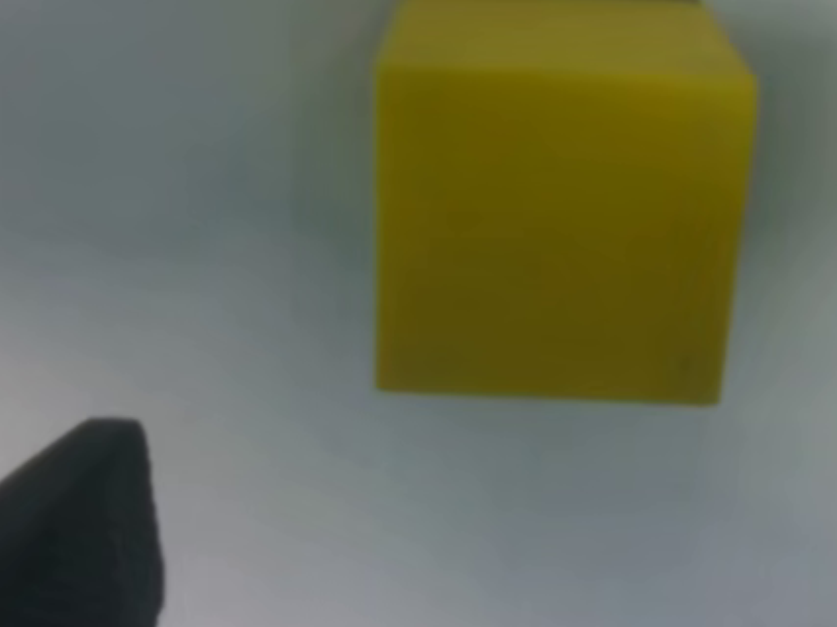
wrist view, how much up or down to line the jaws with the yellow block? Around 3.1 cm up, I think.
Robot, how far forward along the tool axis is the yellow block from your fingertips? The yellow block: 1.6 cm.
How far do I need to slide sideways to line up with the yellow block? It comes to 0.2 cm left.
